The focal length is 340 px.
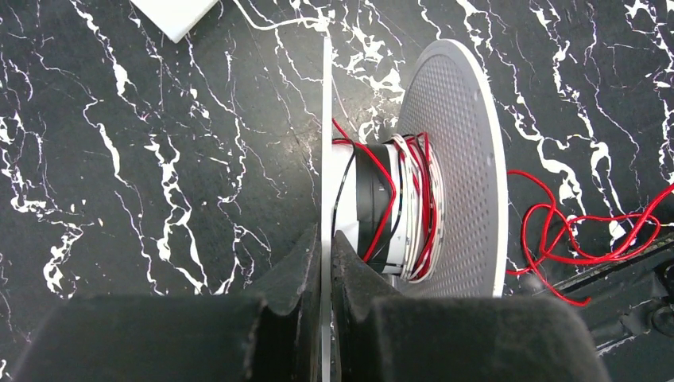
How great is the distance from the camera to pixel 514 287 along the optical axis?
1.071 ft

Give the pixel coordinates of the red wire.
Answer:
(426, 187)

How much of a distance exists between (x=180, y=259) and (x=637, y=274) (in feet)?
1.43

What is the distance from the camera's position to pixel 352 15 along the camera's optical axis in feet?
1.03

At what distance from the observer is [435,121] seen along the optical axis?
0.18m

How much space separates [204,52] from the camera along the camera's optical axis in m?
0.31

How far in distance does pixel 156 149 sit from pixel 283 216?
13.2 cm

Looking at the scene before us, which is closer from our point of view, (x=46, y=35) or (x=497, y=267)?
(x=497, y=267)

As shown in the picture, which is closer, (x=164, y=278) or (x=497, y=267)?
(x=497, y=267)

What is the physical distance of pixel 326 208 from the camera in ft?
0.41

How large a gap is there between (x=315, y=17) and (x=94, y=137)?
9.10 inches

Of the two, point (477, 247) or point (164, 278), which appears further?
point (164, 278)

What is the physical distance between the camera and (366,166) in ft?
0.59

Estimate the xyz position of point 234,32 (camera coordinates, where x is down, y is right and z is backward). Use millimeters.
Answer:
(-149, -88, -314)

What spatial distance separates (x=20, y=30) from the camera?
0.31 m

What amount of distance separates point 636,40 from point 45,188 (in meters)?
0.57

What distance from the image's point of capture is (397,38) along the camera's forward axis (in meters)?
0.32

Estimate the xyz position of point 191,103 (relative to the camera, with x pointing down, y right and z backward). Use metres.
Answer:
(-0.083, -0.128, -0.314)
